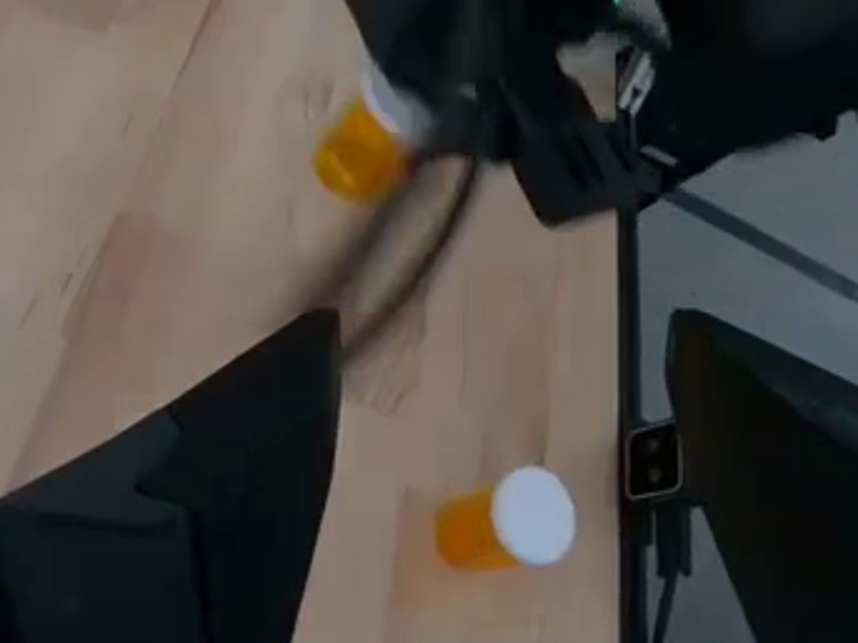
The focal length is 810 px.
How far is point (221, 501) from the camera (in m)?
0.06
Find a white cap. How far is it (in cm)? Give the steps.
Position in the image: (531, 506)
Opposite edges: (512, 475), (555, 560)
Size in pixels = sqrt((555 - 512)^2 + (560 - 475)^2) = 95 px
Real size: about 4.4 cm
Depth = focal length * real size / size in pixels = 810 * 4.4 / 95 = 37.5 cm
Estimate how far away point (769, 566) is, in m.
0.08
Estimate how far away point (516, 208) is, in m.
0.58
